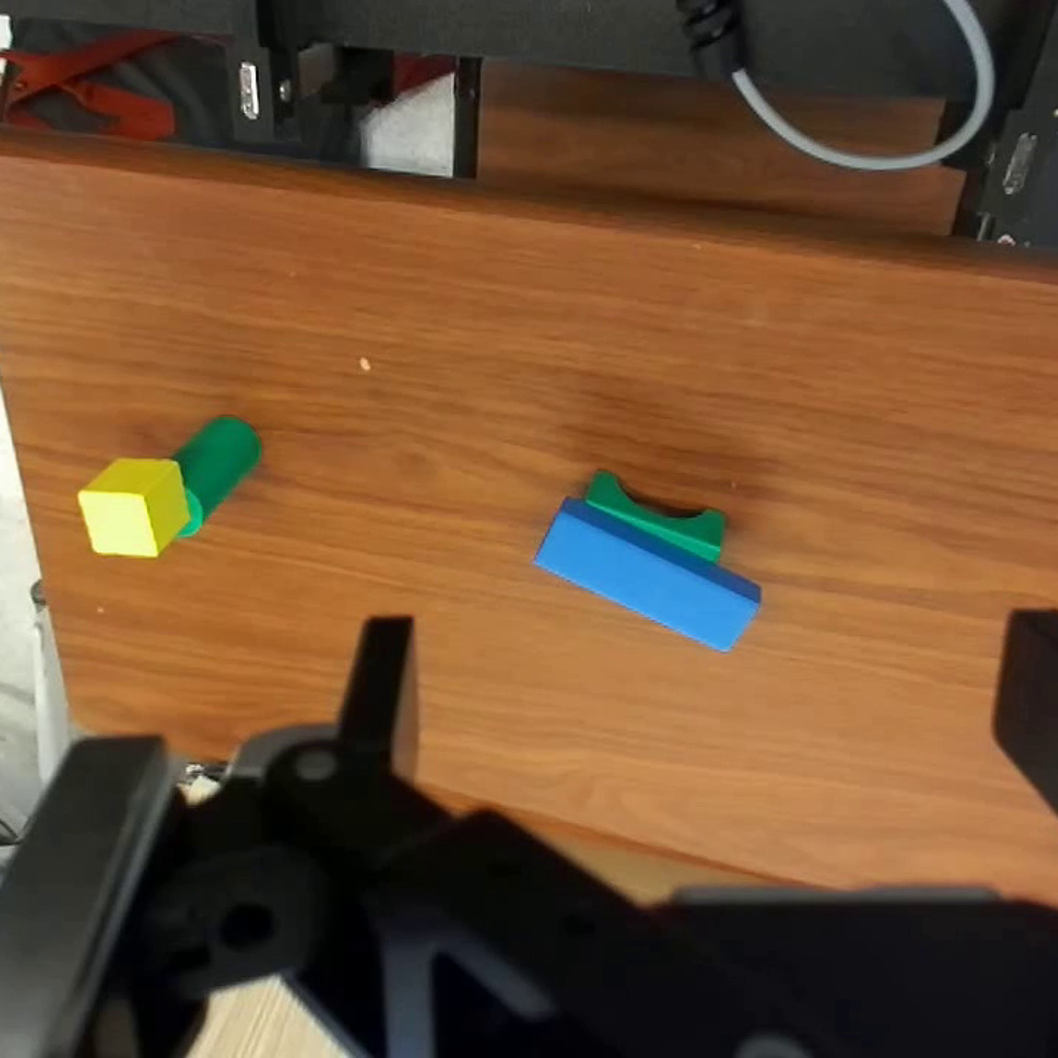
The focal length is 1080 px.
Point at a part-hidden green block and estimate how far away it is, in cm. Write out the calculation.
Location: (656, 523)
Edge pixels: (591, 480), (722, 541)
Span in the image = √((722 − 591)² + (541 − 480)²) = 145 px
True span ≈ 6.1 cm
Depth = focal length × true span / span in the image = 1080 × 6.1 / 145 = 45.4 cm
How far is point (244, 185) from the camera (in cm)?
44.2
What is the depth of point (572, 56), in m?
0.39
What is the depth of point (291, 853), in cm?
11.0
